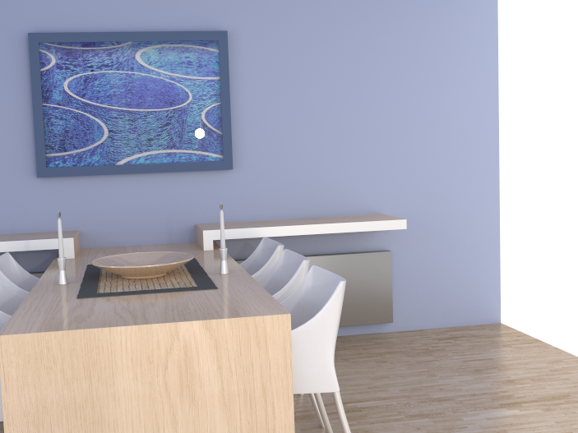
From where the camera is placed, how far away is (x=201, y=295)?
2.99 m

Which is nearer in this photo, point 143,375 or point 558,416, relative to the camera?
point 143,375

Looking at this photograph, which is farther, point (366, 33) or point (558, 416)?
point (366, 33)

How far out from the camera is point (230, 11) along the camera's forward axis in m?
4.78

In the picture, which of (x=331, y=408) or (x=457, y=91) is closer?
(x=331, y=408)

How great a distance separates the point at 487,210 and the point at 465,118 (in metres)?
0.68

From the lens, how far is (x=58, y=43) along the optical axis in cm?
450

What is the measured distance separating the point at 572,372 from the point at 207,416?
2.48m

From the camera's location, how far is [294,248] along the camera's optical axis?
500 centimetres

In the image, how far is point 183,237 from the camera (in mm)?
4830

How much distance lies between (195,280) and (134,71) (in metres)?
1.86

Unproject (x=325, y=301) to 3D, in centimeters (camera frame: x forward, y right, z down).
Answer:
(312, 16, 36)

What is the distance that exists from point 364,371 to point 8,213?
95.8 inches

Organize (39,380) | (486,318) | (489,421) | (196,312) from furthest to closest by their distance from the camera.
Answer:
(486,318) → (489,421) → (196,312) → (39,380)

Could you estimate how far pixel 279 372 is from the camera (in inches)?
103

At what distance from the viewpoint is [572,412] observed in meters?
3.56

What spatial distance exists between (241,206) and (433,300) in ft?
5.07

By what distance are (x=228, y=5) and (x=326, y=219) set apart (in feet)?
5.09

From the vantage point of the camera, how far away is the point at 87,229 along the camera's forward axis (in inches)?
185

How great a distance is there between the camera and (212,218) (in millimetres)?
4864

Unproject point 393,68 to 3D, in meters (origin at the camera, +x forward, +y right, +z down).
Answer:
(5.05, 0.72, -1.02)

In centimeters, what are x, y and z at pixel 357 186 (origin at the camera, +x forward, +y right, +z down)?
(506, 47, -21)

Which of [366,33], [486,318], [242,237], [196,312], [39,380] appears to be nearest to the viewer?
[39,380]
